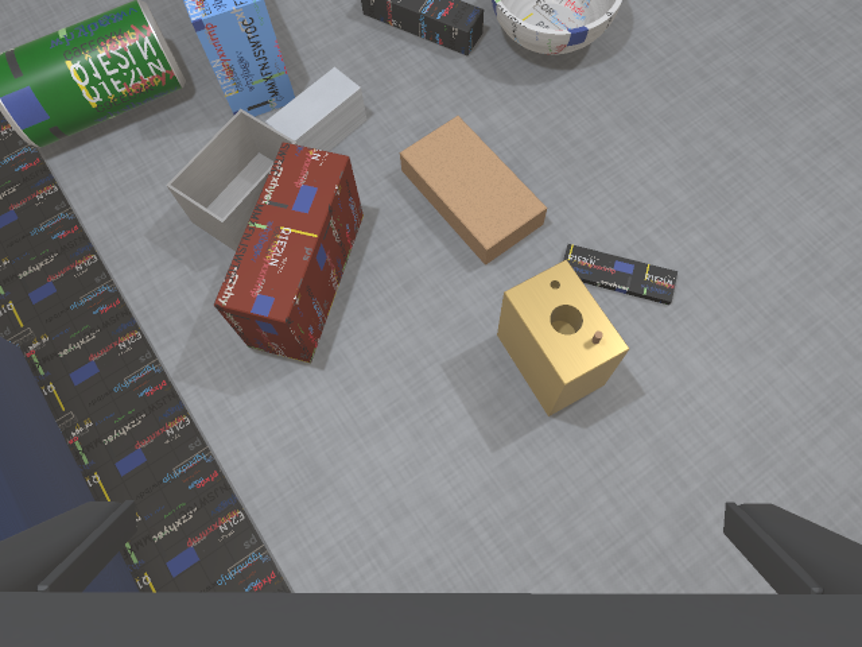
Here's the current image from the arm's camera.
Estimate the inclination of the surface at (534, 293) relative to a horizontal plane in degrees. ~0°
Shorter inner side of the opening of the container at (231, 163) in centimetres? ~4.6 centimeters
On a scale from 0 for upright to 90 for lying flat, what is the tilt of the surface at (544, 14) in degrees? ~90°
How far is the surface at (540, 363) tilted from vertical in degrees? ~0°
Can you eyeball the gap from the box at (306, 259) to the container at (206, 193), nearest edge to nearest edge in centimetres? ~0.8 centimeters
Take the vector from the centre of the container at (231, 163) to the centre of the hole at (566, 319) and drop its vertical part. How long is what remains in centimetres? ~24.3 centimeters
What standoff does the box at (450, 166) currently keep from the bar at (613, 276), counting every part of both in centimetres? ~2.4 centimeters
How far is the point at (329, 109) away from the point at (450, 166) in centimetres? ~9.5 centimeters
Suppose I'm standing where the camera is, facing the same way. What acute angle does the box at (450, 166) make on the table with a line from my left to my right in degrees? ~53°
